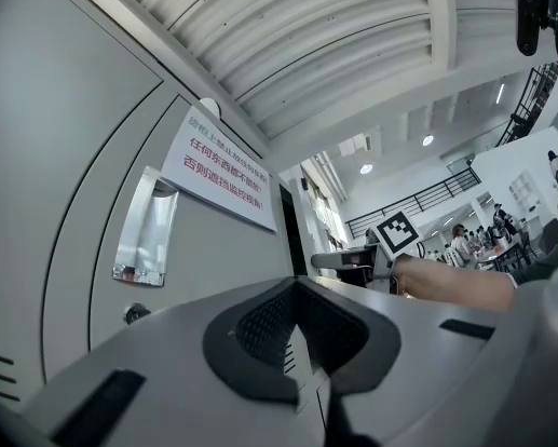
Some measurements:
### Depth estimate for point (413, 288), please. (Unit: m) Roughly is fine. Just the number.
0.22

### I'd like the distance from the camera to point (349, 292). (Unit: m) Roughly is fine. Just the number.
0.08

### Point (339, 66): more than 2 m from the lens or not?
nope

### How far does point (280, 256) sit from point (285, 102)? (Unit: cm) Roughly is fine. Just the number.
135

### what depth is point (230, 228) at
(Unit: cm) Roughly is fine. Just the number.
21

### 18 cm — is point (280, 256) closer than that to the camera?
nope

